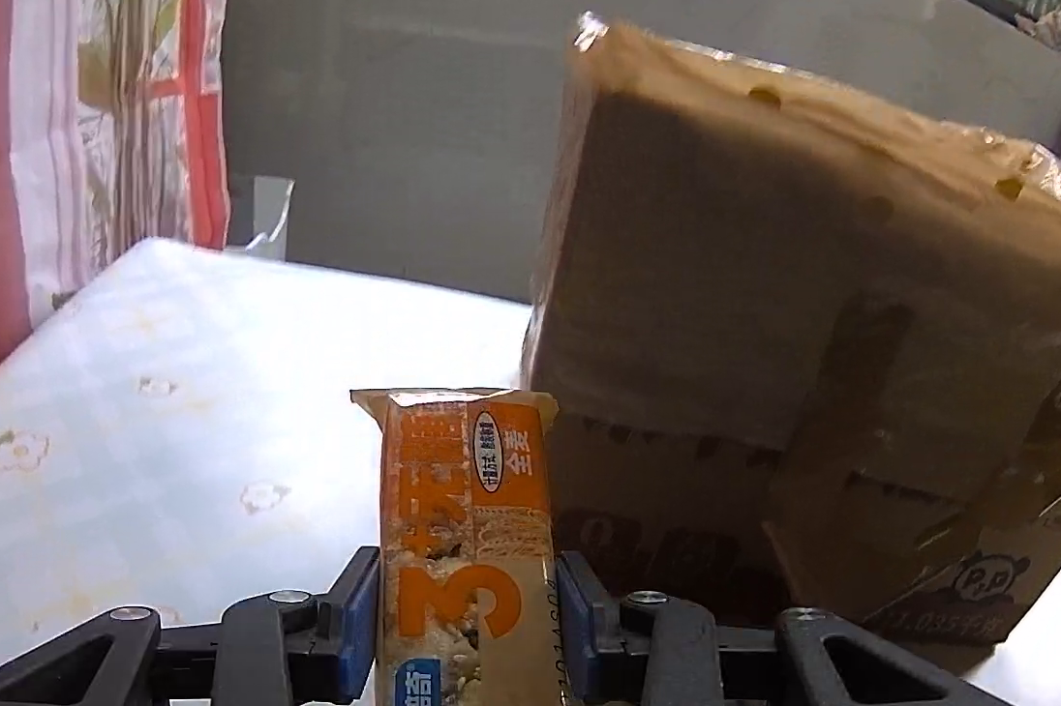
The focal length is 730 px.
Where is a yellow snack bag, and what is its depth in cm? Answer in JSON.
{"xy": [470, 668], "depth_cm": 11.9}
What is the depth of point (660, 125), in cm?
19.7
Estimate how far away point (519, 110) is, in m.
1.415
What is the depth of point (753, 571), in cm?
28.6
